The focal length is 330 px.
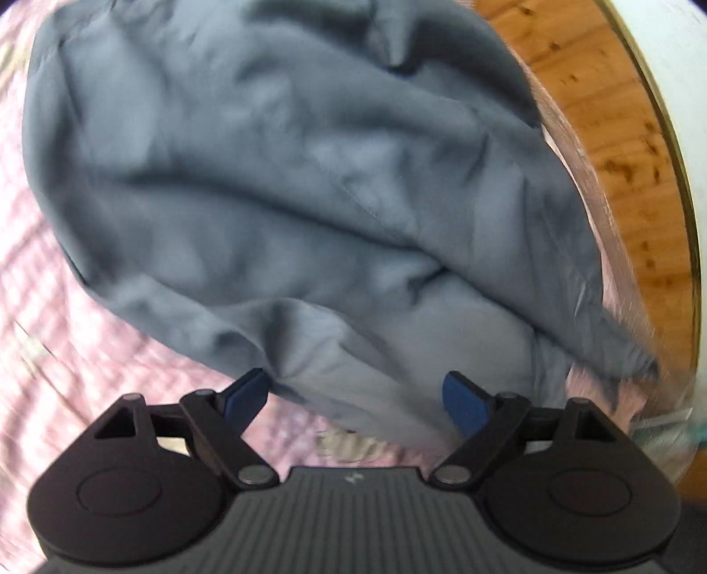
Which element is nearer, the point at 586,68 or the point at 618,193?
the point at 586,68

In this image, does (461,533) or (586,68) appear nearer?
(461,533)

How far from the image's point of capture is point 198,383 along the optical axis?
0.153 metres

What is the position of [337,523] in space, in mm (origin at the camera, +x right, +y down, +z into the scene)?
(-3, 40, 45)

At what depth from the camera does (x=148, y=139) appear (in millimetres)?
140

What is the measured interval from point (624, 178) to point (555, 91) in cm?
19.7

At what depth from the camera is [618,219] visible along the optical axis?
0.482 meters

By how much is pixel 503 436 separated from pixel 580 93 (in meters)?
0.560

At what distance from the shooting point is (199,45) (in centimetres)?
14.9

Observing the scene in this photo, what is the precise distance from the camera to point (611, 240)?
505mm

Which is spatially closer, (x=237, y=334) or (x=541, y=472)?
(x=541, y=472)

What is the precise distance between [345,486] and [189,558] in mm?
33

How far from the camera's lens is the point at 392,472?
59 millimetres

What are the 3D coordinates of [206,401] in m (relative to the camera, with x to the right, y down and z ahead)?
(-0.045, 0.034, 0.089)

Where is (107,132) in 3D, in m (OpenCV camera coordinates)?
(-0.135, -0.087, 0.129)

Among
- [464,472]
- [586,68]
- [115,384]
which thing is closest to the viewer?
[464,472]

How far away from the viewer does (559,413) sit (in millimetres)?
79

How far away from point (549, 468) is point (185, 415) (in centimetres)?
9.3

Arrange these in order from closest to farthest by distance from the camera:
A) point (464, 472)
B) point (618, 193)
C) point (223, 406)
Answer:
1. point (464, 472)
2. point (223, 406)
3. point (618, 193)

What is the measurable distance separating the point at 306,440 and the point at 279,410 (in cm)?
2.6

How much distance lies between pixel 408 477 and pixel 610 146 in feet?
2.001

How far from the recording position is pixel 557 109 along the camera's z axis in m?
0.411

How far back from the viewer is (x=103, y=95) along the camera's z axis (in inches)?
4.90
